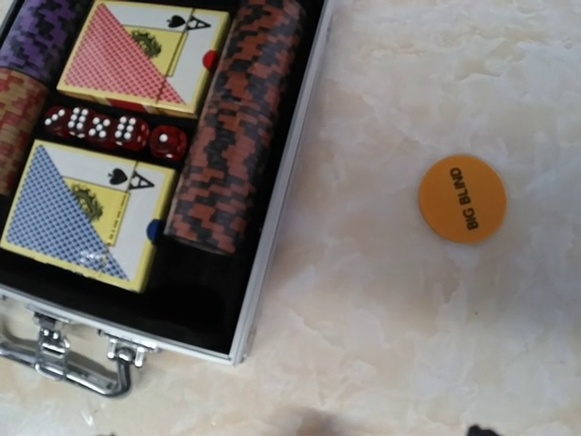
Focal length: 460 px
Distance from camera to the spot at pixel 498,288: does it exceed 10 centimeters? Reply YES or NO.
YES
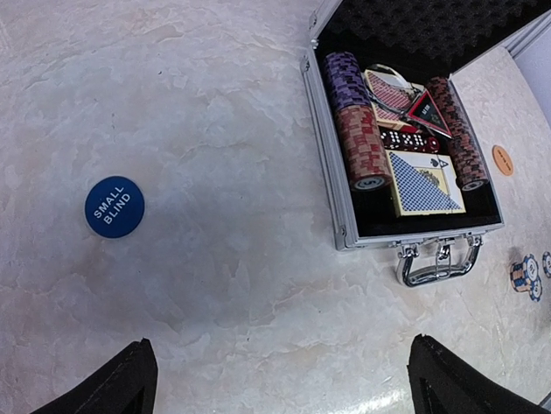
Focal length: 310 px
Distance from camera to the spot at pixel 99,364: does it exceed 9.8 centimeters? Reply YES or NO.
YES
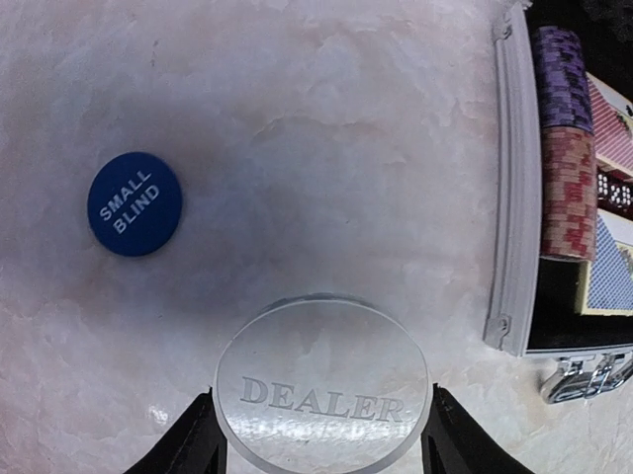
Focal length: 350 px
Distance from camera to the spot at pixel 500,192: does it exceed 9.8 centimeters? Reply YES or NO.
YES
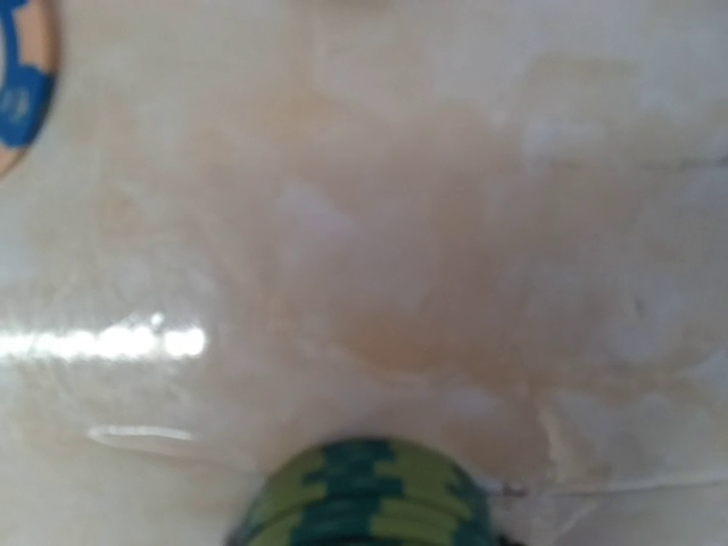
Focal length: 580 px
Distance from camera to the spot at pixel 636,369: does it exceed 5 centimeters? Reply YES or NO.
YES
